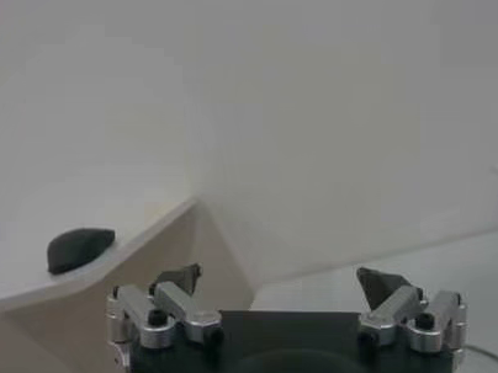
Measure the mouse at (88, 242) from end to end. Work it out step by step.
Actual size ≈ 8.9 cm
Endpoints: (48, 260), (114, 231)
Size in the image = √((114 - 48)² + (260 - 231)²) = 72 px
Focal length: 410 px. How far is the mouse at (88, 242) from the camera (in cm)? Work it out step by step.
Distance from the camera = focal length · actual size / size in the image = 410 · 8.9 / 72 = 50.7 cm
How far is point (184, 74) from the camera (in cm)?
69.9
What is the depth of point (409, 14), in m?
0.615
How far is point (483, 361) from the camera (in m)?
0.413
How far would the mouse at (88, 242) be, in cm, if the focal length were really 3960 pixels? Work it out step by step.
Distance from the camera = focal length · actual size / size in the image = 3960 · 8.9 / 72 = 489.5 cm
